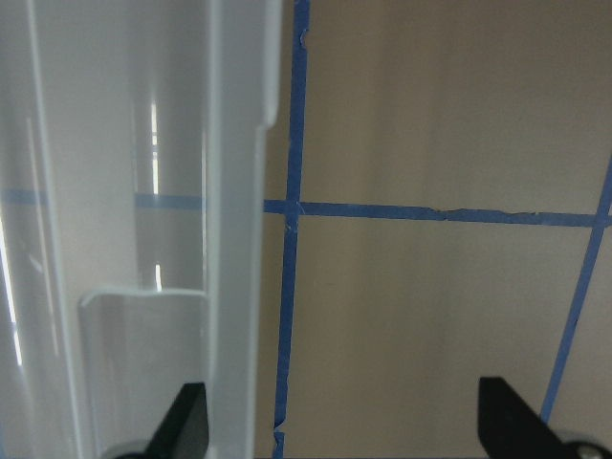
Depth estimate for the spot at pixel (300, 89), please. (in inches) about 11.8 in
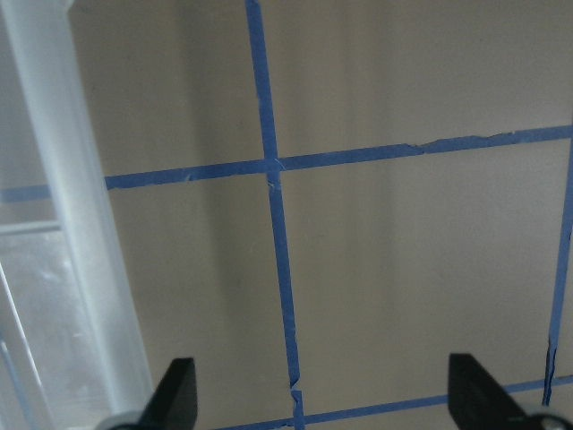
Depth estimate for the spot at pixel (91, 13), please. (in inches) about 10.6 in
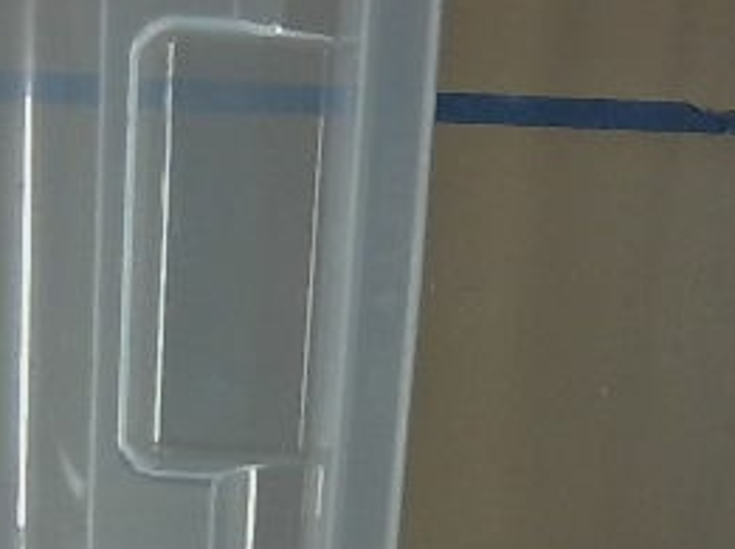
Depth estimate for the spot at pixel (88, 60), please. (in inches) about 16.4 in
